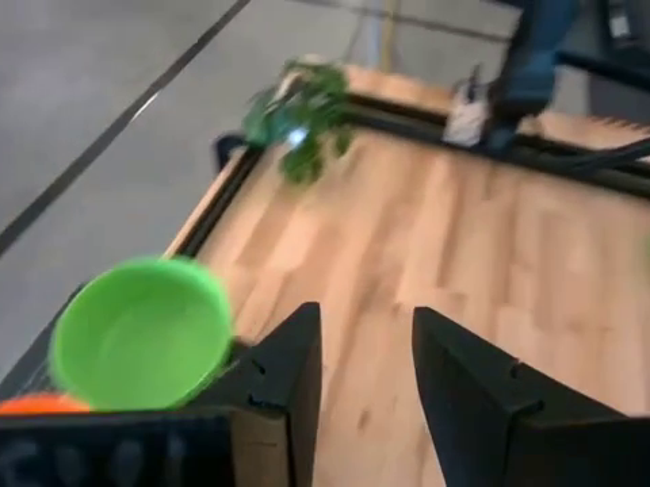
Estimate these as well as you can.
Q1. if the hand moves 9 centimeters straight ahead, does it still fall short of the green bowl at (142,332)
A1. yes

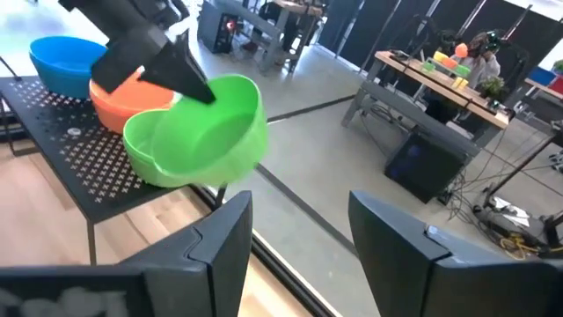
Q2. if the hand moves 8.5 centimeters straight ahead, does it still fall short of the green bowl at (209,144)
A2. yes

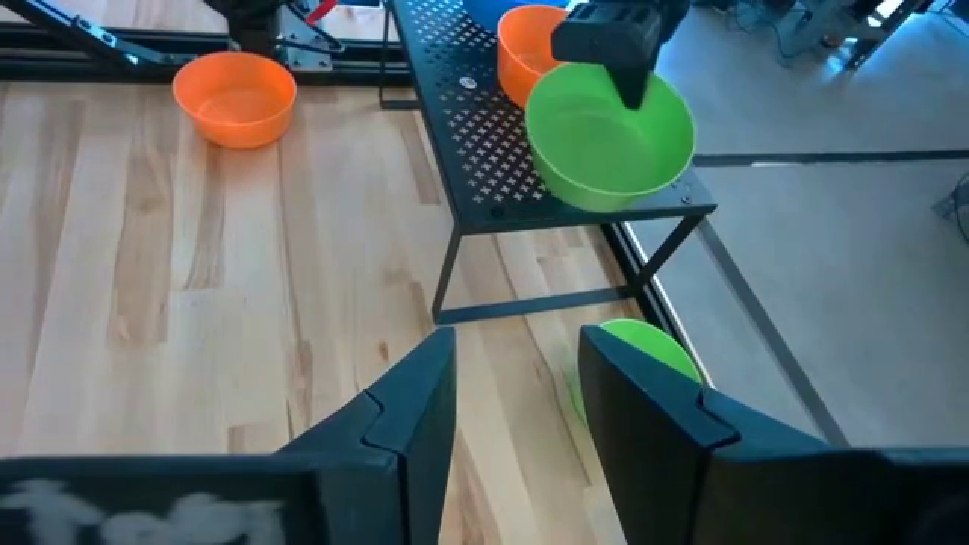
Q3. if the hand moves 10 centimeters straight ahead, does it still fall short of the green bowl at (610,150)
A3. yes

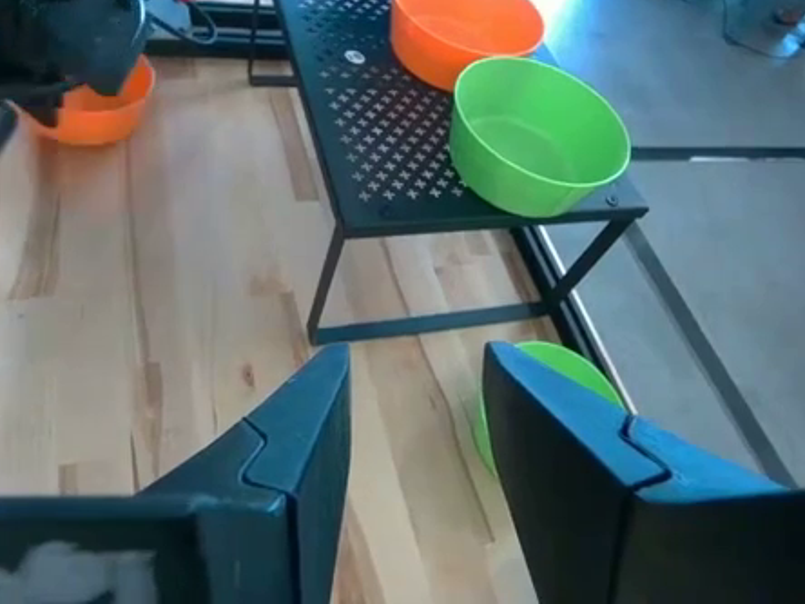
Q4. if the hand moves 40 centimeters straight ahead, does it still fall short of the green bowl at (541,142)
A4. no

